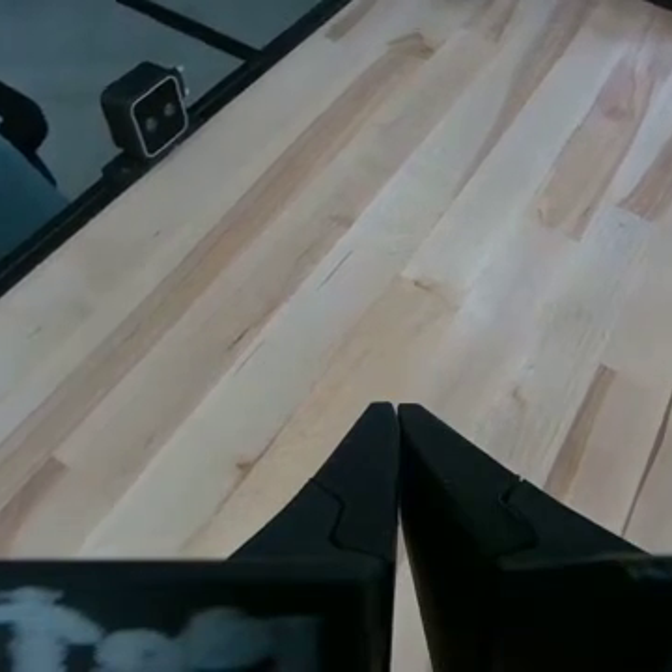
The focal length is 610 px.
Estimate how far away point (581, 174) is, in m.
0.443
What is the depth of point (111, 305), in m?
0.357
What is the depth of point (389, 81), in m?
0.486
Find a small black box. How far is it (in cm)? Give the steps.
Pixel: (144, 109)
Endpoints: (109, 123), (184, 98)
Span in pixels = √((184 − 109)² + (123 − 98)²) = 79 px
Physical span ≈ 5.2 cm
Depth = focal length × physical span ÷ span in pixels = 610 × 5.2 ÷ 79 = 40.2 cm
